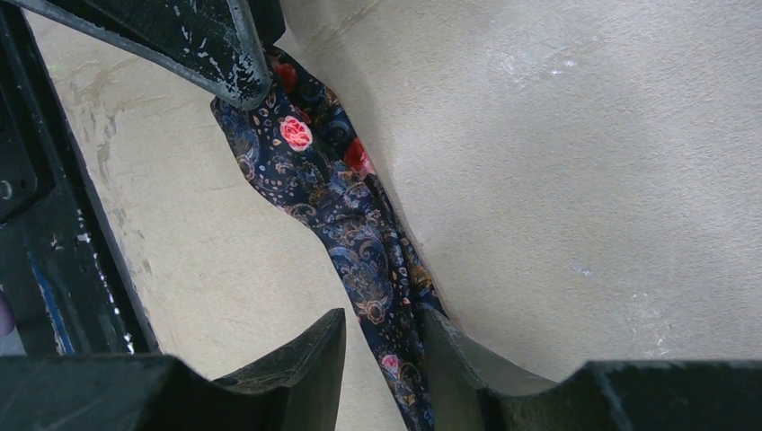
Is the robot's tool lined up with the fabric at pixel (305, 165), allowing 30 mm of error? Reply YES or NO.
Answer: NO
